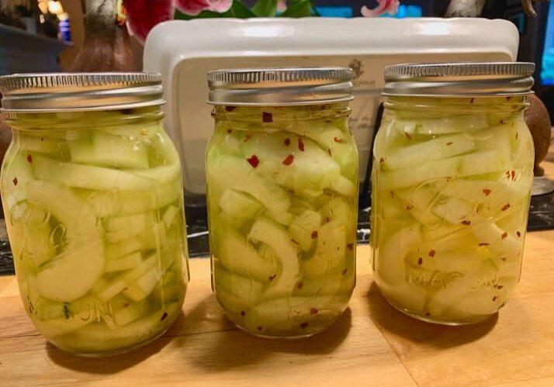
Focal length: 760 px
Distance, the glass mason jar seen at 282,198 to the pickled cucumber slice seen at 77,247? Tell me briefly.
Best guess: 3.9 in.

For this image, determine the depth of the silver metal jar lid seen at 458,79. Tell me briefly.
That's 14.2 in.

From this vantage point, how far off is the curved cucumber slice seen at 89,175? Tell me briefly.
It's about 13.7 in away.

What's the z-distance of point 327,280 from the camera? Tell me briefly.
Estimated at 15.1 in.

